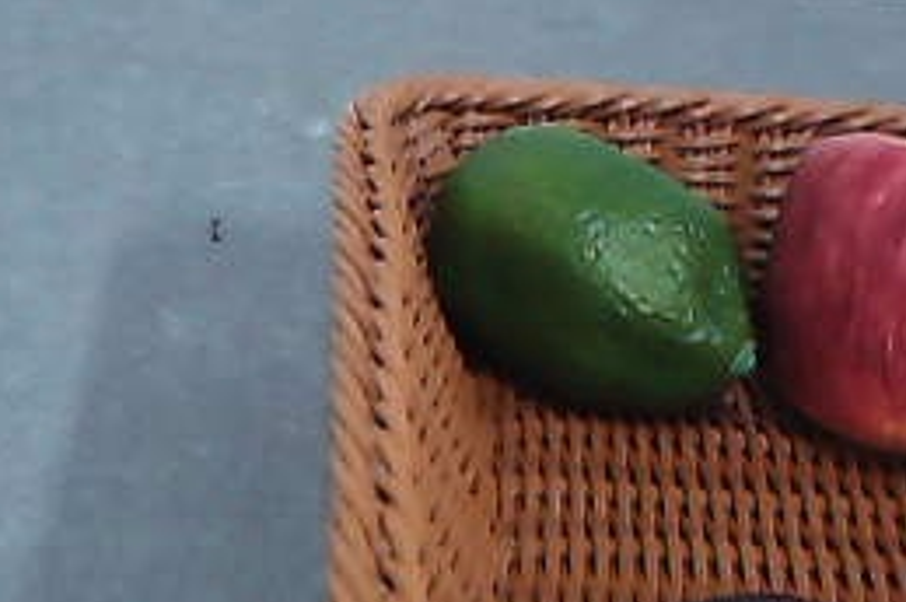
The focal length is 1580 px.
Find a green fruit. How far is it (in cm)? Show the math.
Position in the image: (589, 274)
Opposite edges: (438, 202), (754, 360)
Size in the image = sqrt((754 - 438)^2 + (360 - 202)^2) = 353 px
True size: about 8.1 cm
Depth = focal length * true size / size in the image = 1580 * 8.1 / 353 = 36.3 cm
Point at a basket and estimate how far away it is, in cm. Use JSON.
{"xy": [501, 530], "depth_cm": 33.2}
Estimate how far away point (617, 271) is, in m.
0.35
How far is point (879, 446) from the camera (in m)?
0.35
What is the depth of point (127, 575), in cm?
33.1
